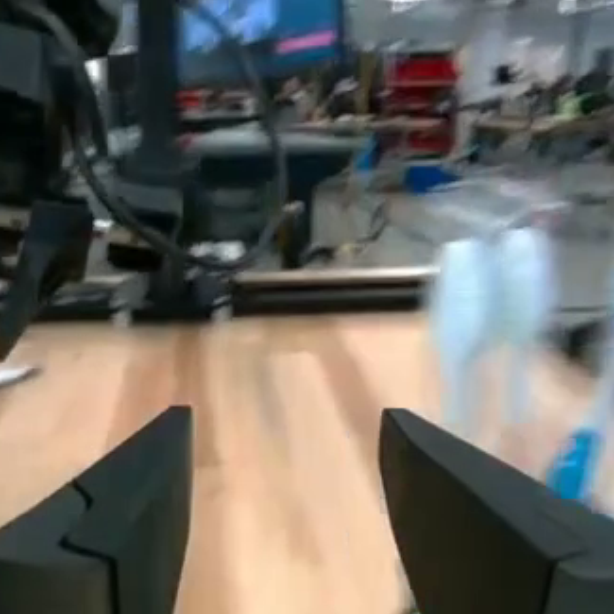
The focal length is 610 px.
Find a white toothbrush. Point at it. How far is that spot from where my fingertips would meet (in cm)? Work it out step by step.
Where the fingertips would meet: at (287, 430), depth ≈ 10.9 cm
White toothbrush: at (461, 299), depth ≈ 15.8 cm
Forward = object depth - fingertip depth = 15.8 - 10.9 = 4.9 cm
Right of the fingertips ≈ 5.0 cm
Down from the fingertips ≈ -2.5 cm
Distance = √(forward² + right² + down²) = √(4.9² + 5.0² + (-2.5)²) = 7.4 cm
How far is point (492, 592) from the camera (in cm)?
6.8
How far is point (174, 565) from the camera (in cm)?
8.9
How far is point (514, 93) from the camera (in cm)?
512.7
